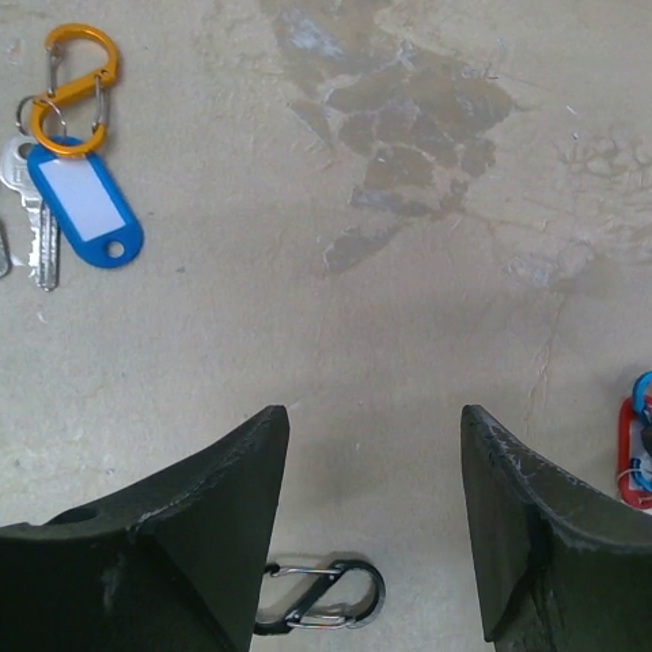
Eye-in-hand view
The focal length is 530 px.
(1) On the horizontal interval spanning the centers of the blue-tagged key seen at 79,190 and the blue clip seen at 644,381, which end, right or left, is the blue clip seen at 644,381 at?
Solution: Right
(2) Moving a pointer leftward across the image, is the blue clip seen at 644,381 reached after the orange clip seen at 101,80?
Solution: No
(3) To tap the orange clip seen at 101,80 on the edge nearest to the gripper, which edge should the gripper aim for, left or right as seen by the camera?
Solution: Right
